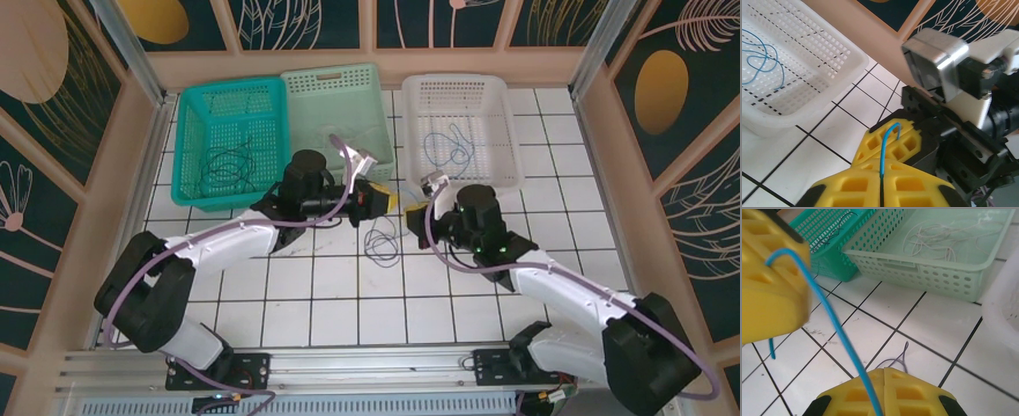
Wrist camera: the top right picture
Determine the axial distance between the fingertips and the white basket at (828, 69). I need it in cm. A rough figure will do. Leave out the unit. 32
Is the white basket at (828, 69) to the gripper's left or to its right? left
